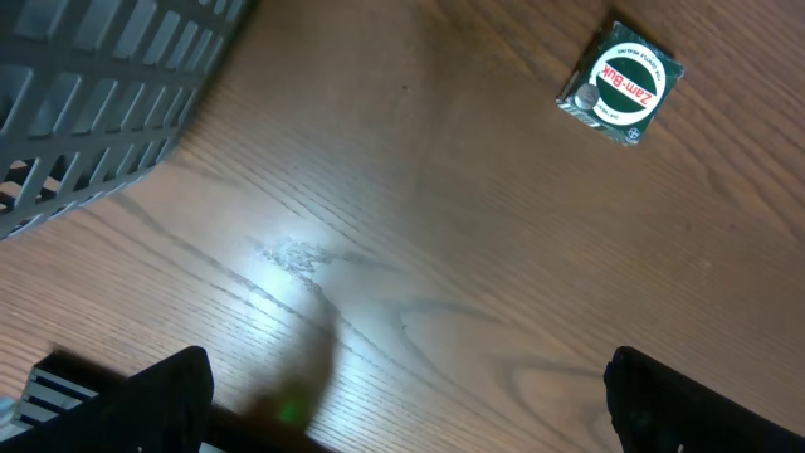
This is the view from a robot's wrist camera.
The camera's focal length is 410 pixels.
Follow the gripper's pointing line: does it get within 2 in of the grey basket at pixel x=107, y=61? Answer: Nope.
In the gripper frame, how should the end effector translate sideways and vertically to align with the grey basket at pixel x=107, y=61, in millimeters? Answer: Left by 115 mm and up by 61 mm.
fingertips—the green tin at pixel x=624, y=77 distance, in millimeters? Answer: Around 283 mm.
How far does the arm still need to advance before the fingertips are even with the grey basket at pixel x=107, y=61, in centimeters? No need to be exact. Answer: Around 10 cm.
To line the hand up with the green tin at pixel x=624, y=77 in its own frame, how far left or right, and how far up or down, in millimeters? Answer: Right by 155 mm and up by 41 mm.
